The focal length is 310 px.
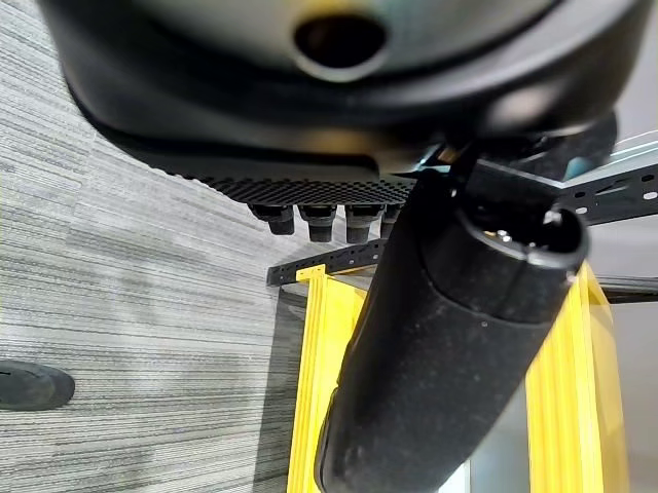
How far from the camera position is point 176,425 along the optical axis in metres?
0.578

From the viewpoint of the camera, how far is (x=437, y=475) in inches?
3.14

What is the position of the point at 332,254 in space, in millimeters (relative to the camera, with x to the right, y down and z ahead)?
(-21, -8, 606)

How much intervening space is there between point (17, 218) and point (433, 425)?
2.099 ft

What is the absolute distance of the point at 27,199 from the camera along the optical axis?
1.535 ft

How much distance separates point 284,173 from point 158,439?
676 millimetres

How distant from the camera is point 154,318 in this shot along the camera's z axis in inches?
22.31

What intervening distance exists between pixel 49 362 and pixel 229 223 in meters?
0.368

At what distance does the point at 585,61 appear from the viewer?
0.044m

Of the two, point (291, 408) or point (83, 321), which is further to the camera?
point (291, 408)

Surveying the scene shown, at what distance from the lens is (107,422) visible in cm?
51.1

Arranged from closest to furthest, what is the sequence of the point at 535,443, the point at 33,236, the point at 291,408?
the point at 535,443, the point at 33,236, the point at 291,408

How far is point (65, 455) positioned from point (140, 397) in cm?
11.8

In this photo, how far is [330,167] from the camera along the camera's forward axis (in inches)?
2.50

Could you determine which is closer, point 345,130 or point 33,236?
point 345,130

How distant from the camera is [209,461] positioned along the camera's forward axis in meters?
0.612

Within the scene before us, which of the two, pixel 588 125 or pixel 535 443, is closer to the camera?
pixel 588 125

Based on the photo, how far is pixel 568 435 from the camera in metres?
0.300

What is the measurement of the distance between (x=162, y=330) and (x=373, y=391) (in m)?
0.609

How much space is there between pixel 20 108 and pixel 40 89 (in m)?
0.045

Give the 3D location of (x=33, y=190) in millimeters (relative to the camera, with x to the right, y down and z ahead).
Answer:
(-471, -103, 474)

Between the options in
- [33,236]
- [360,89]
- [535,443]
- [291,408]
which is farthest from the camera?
[291,408]

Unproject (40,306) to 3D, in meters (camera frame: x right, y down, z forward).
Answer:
(-0.453, 0.073, 0.468)
